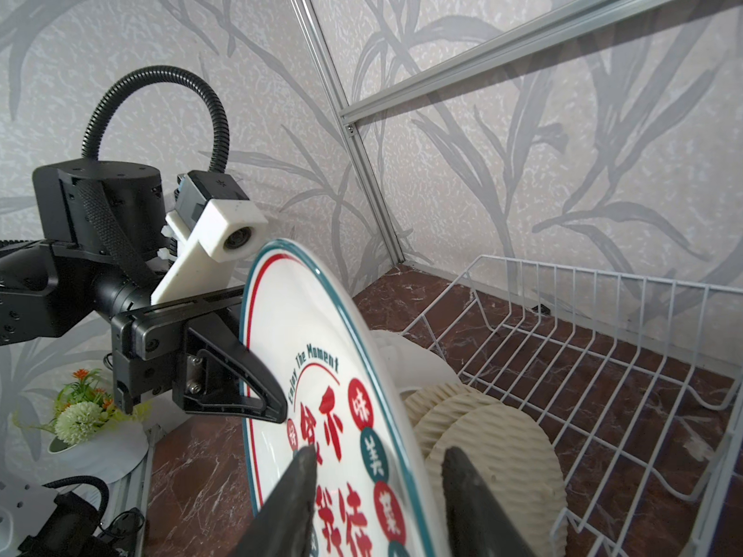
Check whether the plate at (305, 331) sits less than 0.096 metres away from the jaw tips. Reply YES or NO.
YES.
